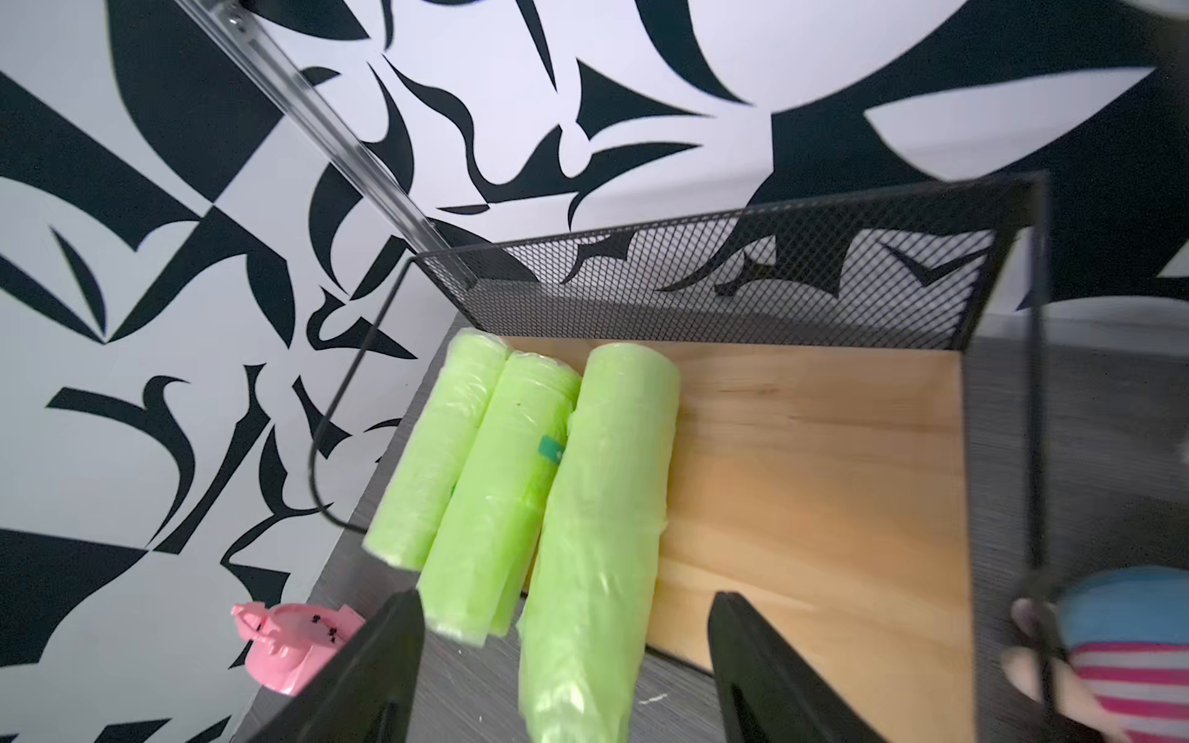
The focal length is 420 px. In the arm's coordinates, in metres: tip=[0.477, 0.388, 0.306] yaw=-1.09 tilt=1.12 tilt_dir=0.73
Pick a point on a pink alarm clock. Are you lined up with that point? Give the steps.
Pink alarm clock: pixel (290, 643)
Where the gripper would land, going straight down: (694, 645)
Offset right in the picture ≈ -0.364 m
Offset up in the picture ≈ 0.011 m
Picture right, in the arm's axes = (cos(yaw), sin(yaw)) = (cos(-1.09), sin(-1.09)) = (0.462, -0.887)
Picture up, in the arm's axes = (-sin(yaw), cos(yaw)) = (0.887, 0.462)
Move = offset right × picture right + offset up × picture up = -0.364 × (0.462, -0.887) + 0.011 × (0.887, 0.462) = (-0.158, 0.328) m
Target = tip + move = (0.477, 0.388) + (-0.158, 0.328) = (0.319, 0.716) m
Length of the move = √((-0.158)² + 0.328²) = 0.364 m
Lined up (within 0.02 m)? 0.364 ≥ 0.02, so no
